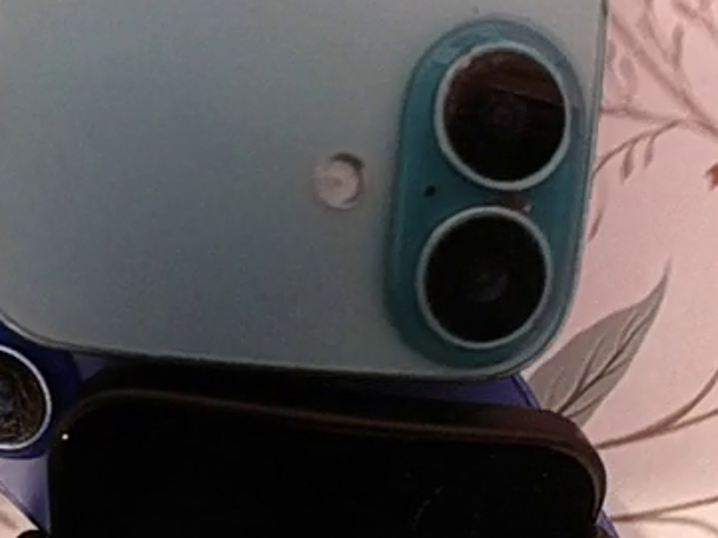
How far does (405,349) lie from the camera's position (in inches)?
2.70

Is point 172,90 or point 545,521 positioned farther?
point 545,521

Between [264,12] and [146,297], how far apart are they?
2.9 cm

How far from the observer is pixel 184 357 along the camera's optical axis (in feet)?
0.214

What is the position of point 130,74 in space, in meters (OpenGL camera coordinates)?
(-0.021, 0.018, -0.057)

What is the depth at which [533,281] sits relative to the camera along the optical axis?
68mm

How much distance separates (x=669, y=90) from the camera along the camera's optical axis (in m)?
0.092

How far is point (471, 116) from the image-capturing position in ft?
0.208

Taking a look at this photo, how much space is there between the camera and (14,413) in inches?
3.12

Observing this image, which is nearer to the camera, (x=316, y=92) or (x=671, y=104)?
(x=316, y=92)

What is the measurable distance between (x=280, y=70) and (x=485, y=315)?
0.031 m

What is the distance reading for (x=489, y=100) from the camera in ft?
0.208

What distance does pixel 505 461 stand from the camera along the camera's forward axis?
0.076 metres

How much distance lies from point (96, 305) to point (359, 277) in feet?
0.084

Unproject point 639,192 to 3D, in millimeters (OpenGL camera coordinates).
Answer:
(42, 11, -95)

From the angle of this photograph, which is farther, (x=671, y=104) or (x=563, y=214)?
(x=671, y=104)

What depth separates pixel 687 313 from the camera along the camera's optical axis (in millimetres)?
102

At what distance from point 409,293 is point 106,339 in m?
0.030

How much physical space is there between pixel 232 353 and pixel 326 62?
0.029m

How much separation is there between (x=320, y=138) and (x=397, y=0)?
1.5 cm

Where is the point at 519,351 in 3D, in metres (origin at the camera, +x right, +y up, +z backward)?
(0.017, -0.009, -0.070)
